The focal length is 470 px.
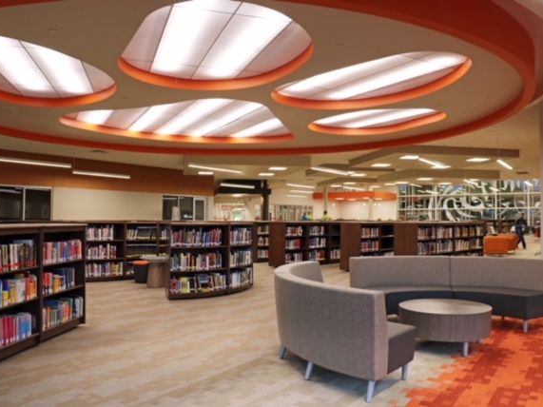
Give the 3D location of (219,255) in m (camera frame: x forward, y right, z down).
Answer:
(9.43, -1.06, 1.05)

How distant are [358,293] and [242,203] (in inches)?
1009

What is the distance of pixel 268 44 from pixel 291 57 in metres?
0.50

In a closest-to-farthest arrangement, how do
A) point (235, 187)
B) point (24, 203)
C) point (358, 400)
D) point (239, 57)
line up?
point (358, 400)
point (239, 57)
point (24, 203)
point (235, 187)

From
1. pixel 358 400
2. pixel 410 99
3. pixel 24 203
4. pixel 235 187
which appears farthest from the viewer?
pixel 235 187

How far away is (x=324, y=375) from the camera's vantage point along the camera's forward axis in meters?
4.64

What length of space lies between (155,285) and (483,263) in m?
6.71

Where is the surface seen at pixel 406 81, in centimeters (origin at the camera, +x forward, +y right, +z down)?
(711, 207, -187)

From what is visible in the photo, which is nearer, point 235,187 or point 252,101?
point 252,101

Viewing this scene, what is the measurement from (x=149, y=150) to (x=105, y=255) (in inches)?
124

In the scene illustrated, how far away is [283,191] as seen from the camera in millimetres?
30338

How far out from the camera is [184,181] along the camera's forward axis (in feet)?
60.5

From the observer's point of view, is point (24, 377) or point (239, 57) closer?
point (24, 377)

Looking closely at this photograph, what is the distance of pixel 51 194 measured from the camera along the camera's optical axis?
14.9 m

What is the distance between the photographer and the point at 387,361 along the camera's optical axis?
412cm

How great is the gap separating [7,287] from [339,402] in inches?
152

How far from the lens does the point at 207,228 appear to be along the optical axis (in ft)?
30.8

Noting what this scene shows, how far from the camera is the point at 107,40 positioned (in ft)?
16.7

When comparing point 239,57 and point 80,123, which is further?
point 80,123

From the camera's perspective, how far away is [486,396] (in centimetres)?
410

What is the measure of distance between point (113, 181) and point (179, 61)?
11.0m

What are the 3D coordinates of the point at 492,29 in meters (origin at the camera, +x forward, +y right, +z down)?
(4.74, 2.25, -1.78)

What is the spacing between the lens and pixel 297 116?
882 centimetres
